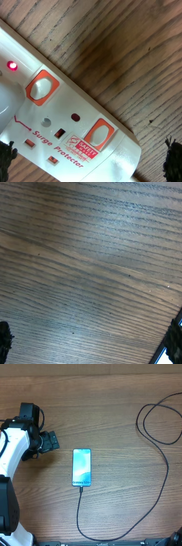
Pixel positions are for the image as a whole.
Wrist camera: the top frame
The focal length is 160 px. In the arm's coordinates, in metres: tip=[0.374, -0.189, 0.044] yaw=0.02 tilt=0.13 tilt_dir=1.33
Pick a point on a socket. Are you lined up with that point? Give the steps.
Socket: at (63, 103)
Spot straight below the gripper: (88, 127)
Error right in the image ≈ -0.018 m
Error up in the image ≈ 0.018 m
Image right, in the arm's axes = (cos(yaw), sin(yaw)) = (cos(0.02), sin(0.02)) = (1.000, 0.020)
Image up, in the arm's axes = (-sin(yaw), cos(yaw)) = (-0.020, 1.000)
Move = error right × image right + error up × image up = -0.018 × (1.000, 0.020) + 0.018 × (-0.020, 1.000) = (-0.018, 0.018) m
New position = tip + move = (0.374, -0.189) + (-0.018, 0.018) = (0.356, -0.171) m
Distance to move = √((-0.018)² + 0.018²) = 0.025 m
Lined up (within 0.02 m)? 0.025 ≥ 0.02, so no
